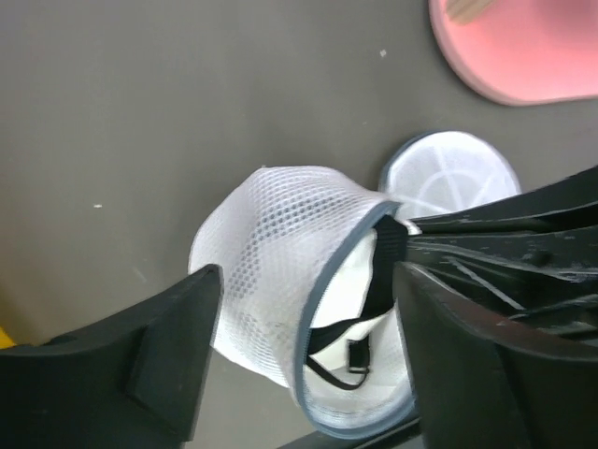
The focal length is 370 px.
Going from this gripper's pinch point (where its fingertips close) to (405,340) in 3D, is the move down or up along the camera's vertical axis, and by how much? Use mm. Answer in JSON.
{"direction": "down", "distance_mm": 22}

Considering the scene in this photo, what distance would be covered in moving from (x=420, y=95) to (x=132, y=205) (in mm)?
270

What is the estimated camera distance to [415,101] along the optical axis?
0.339 meters

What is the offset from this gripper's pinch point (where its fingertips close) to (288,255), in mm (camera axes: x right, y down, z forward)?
(-8, -4, 28)

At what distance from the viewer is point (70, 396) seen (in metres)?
0.057

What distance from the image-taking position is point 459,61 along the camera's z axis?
32.8 cm

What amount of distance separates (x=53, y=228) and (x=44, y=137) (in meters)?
0.067

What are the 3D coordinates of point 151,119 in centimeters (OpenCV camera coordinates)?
(-11.8, -8.2, 28.2)

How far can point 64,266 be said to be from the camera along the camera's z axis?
0.263 m

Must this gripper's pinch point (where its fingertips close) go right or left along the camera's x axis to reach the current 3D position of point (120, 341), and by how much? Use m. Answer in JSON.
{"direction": "left", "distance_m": 0.038}

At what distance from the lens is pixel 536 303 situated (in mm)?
172

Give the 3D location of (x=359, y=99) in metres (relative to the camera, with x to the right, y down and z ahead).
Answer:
(0.049, -0.112, 0.325)

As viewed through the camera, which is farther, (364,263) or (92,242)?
(92,242)

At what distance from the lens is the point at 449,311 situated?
93 millimetres

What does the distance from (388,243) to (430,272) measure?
35mm

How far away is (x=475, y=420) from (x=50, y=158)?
30.3cm

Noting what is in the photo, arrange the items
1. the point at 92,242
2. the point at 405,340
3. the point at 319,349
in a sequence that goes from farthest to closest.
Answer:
1. the point at 92,242
2. the point at 319,349
3. the point at 405,340

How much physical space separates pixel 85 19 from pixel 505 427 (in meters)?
0.348

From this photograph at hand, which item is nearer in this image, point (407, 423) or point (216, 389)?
point (216, 389)

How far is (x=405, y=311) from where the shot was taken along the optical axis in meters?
0.132

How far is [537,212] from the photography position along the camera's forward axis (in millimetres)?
160

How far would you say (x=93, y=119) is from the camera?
0.272 metres

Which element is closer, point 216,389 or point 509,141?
point 216,389

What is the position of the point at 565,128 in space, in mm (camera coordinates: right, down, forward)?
(275, -101, 379)

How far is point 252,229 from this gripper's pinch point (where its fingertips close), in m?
0.055

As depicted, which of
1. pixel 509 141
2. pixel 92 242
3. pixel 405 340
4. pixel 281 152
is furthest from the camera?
pixel 509 141

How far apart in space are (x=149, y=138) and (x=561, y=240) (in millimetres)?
272
